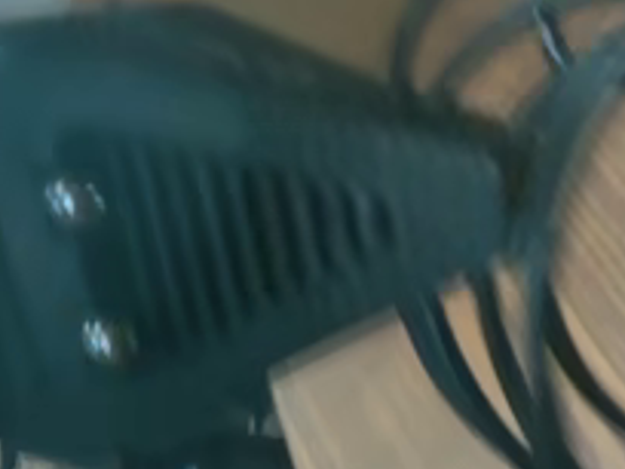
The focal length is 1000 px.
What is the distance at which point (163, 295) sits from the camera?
0.450ft

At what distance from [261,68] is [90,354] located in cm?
4.6

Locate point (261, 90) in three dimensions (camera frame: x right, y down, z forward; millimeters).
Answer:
(-6, -18, 128)

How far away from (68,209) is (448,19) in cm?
67.2

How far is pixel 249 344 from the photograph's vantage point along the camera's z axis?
0.13 meters

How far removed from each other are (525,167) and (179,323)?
0.167 feet

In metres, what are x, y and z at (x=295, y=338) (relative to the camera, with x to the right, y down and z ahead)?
(-0.002, 0.014, 0.132)

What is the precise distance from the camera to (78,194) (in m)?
0.14

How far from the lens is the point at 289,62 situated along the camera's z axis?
0.14 m

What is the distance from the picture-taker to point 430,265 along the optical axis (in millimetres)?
124

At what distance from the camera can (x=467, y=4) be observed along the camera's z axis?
752 mm

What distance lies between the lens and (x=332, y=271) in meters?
0.13

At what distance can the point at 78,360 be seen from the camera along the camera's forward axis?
0.472ft

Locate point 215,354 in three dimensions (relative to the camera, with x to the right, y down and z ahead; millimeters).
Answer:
(-13, 16, 136)

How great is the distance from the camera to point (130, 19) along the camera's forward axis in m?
0.14
